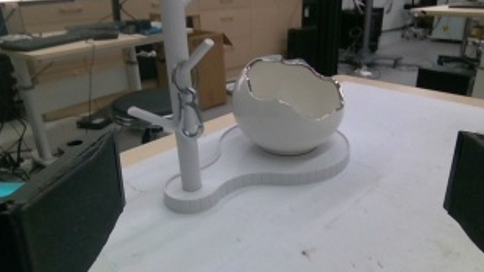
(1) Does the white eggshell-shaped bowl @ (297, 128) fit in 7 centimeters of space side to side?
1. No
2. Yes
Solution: 1
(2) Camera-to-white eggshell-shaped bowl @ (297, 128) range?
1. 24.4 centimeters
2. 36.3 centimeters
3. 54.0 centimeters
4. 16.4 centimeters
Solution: 2
